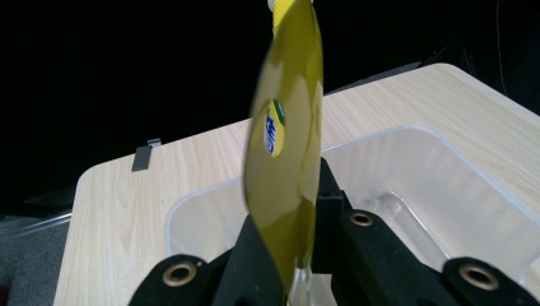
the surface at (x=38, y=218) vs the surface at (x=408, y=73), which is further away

surface at (x=38, y=218)

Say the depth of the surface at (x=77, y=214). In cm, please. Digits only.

33.0

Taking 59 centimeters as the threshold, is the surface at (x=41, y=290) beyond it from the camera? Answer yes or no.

yes

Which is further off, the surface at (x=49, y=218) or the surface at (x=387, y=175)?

surface at (x=49, y=218)

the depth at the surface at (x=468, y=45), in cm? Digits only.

114.3

